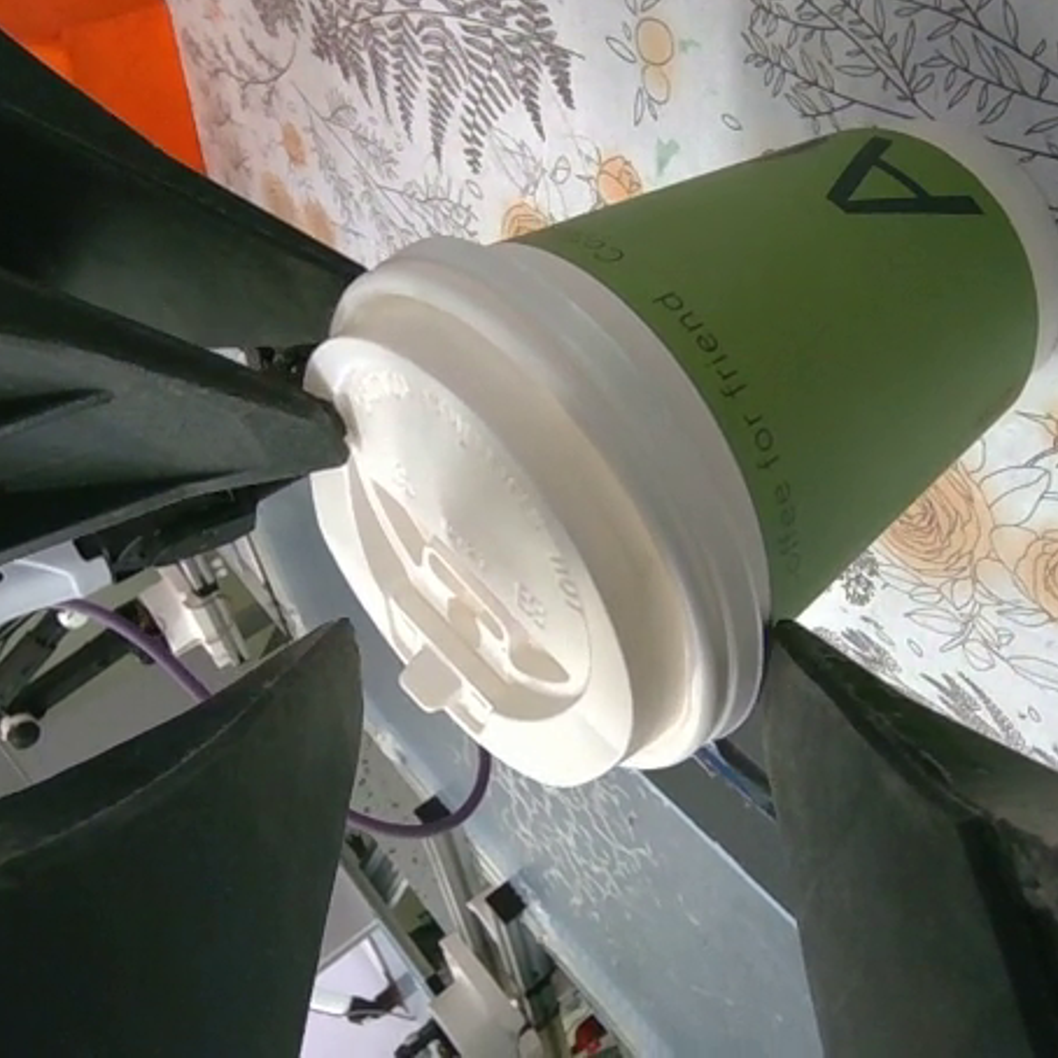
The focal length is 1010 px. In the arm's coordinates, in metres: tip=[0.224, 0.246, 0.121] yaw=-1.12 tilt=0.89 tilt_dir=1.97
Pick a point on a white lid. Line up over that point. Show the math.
White lid: pixel (530, 509)
Spot straight below the gripper: (558, 634)
Gap right in the image ≈ 0.000 m
Gap up in the image ≈ 0.030 m
Image right, in the arm's axes = (cos(yaw), sin(yaw)) = (cos(-1.12), sin(-1.12)) = (0.436, -0.900)
Image up, in the arm's axes = (-sin(yaw), cos(yaw)) = (0.900, 0.436)
Move = gap right * image right + gap up * image up = 0.000 * (0.436, -0.900) + 0.030 * (0.900, 0.436) = (0.027, 0.013) m
New position = tip + move = (0.224, 0.246) + (0.027, 0.013) = (0.251, 0.259) m
Length of the move = sqrt(0.027^2 + 0.013^2) = 0.030 m
Already lined up (within 0.02 m)? 0.030 >= 0.02, so no
